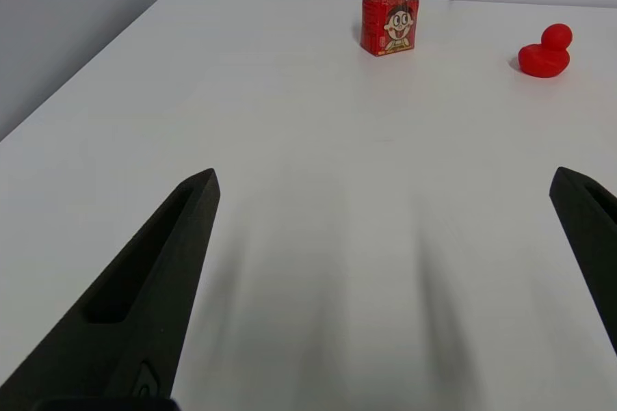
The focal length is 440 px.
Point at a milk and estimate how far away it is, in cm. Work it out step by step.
Pixel: (392, 3)
Edges: (363, 0), (418, 7)
Size in pixels = √((418 − 363)² + (7 − 0)²) = 55 px
Physical size ≈ 5.5 cm
Distance from the camera = focal length × physical size / size in pixels = 440 × 5.5 / 55 = 44.0 cm
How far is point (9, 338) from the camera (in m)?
0.198
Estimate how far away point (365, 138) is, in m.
0.329
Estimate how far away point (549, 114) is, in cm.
36.8
